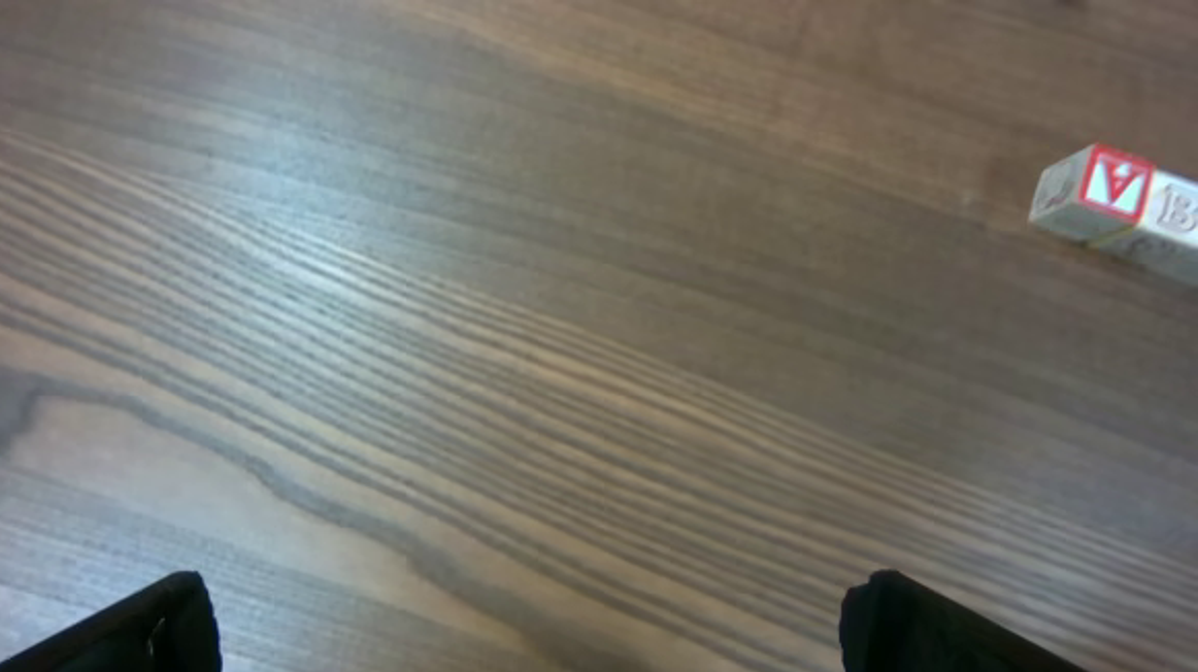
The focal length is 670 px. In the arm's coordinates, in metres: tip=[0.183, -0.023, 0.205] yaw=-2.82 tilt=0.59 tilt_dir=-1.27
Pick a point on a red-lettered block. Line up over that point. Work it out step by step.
Red-lettered block: pixel (1089, 198)
Spot straight below the gripper: (533, 506)
Error right in the image ~ 0.249 m
Error up in the image ~ 0.139 m
Image right, in the arm's axes = (cos(yaw), sin(yaw)) = (cos(-2.82), sin(-2.82)) = (-0.949, -0.316)
Image up, in the arm's axes = (-sin(yaw), cos(yaw)) = (0.316, -0.949)
Move = error right * image right + error up * image up = 0.249 * (-0.949, -0.316) + 0.139 * (0.316, -0.949) = (-0.192, -0.211) m
New position = tip + move = (0.183, -0.023) + (-0.192, -0.211) = (-0.009, -0.234) m
Distance to move = sqrt((-0.192)**2 + (-0.211)**2) = 0.285 m
Lined up before moving (within 0.02 m)? 0.285 >= 0.02, so no
